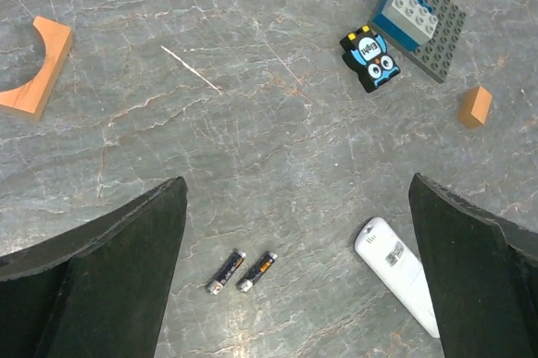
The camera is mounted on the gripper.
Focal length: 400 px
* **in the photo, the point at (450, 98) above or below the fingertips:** Above.
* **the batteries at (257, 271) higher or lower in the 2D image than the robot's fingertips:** Lower.
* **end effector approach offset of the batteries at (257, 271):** 5 centimeters.
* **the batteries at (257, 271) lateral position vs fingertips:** Left: 4 centimeters.
